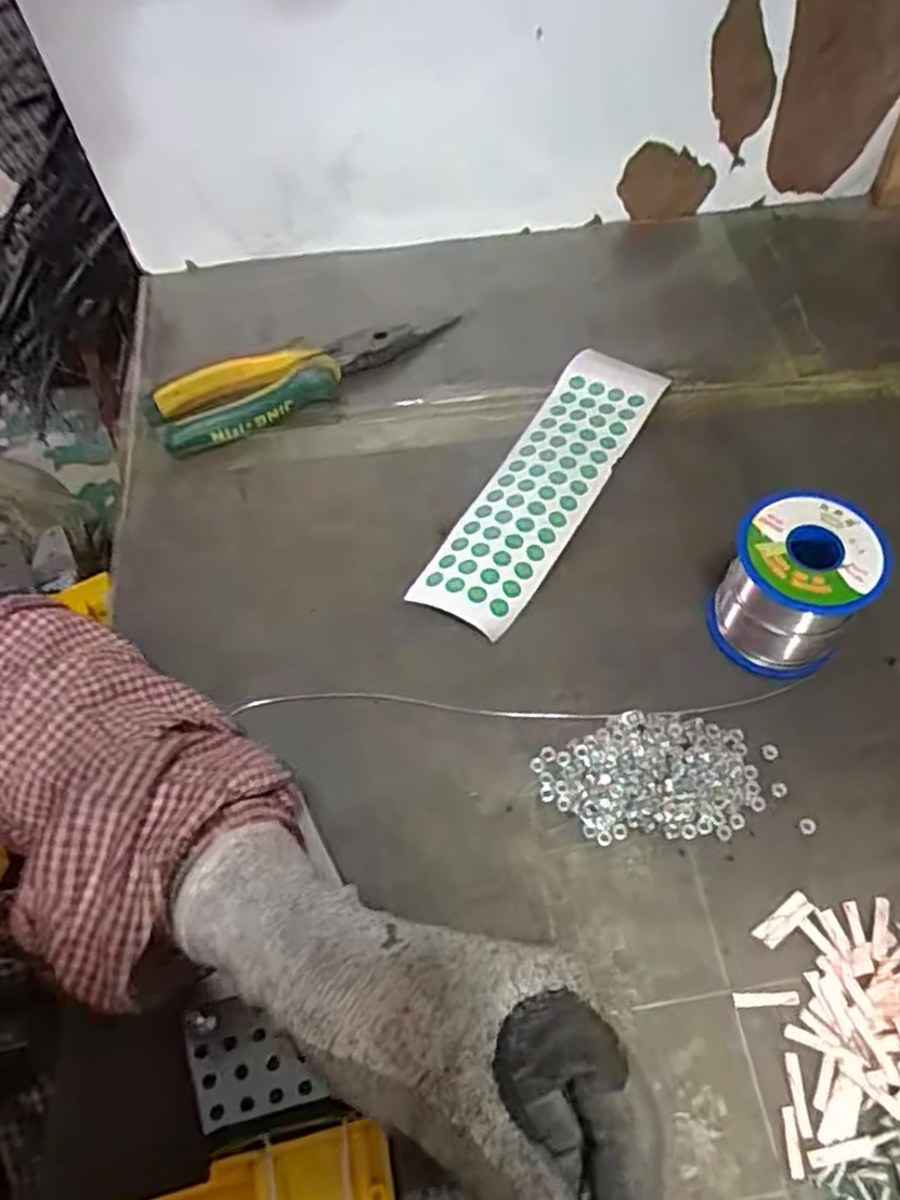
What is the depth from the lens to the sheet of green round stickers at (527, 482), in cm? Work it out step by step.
Opposite edges: (632, 364), (451, 618)
Actual size across the line of sight ≈ 17.7 cm
Size in the image = √((632 − 451)² + (618 − 364)²) = 312 px
Focal length ≈ 760 px
Depth = focal length × actual size / size in the image = 760 × 17.7 / 312 = 43.1 cm
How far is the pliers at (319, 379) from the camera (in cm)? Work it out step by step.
Opposite edges: (156, 432), (461, 318)
Actual size across the line of sight ≈ 19.6 cm
Size in the image = √((461 − 156)² + (432 − 318)²) = 326 px
Depth = focal length × actual size / size in the image = 760 × 19.6 / 326 = 45.7 cm
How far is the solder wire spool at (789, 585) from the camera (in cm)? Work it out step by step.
Opposite edges: (853, 505), (728, 659)
Actual size across the line of sight ≈ 9.5 cm
Size in the image = √((853 − 728)² + (659 − 505)²) = 198 px
Depth = focal length × actual size / size in the image = 760 × 9.5 / 198 = 36.5 cm
